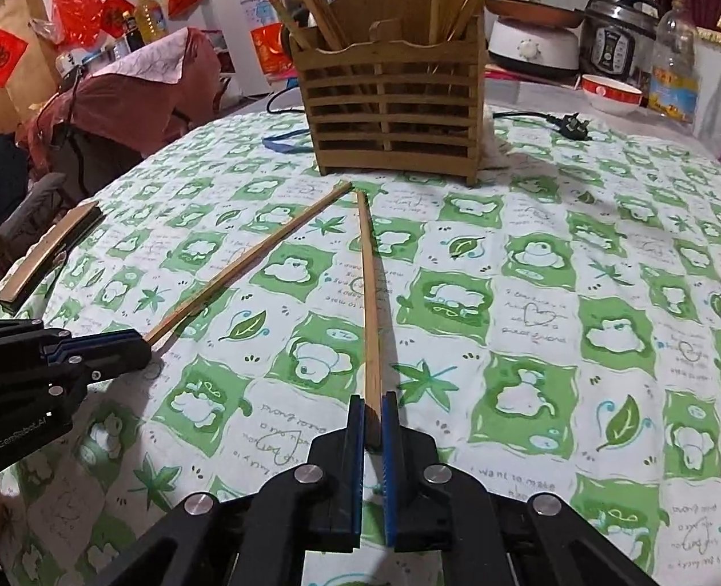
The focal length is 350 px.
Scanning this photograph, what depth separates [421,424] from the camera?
130 mm

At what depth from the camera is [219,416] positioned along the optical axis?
0.470 feet

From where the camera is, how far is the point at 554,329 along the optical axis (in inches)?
5.90

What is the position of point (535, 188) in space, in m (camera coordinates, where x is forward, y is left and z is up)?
(0.245, -0.137, 0.085)

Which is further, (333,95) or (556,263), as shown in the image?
(333,95)

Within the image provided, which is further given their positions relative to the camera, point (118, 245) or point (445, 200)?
point (118, 245)

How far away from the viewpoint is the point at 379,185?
0.904 feet

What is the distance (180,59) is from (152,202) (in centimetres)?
165.7

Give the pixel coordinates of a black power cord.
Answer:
(551, 117)

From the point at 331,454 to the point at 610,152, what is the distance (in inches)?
16.17

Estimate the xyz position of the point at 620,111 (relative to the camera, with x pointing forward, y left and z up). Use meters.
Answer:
(0.431, -0.449, 0.332)

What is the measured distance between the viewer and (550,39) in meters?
0.54

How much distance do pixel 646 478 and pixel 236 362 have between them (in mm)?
194

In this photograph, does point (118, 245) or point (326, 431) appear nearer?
point (326, 431)

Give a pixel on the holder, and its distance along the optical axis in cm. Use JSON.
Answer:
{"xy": [390, 92], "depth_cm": 23.8}

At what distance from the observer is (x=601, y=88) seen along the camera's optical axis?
1.394ft

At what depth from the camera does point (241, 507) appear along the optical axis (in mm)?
64

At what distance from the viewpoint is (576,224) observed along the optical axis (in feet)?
0.68

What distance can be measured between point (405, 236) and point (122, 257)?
24.3cm
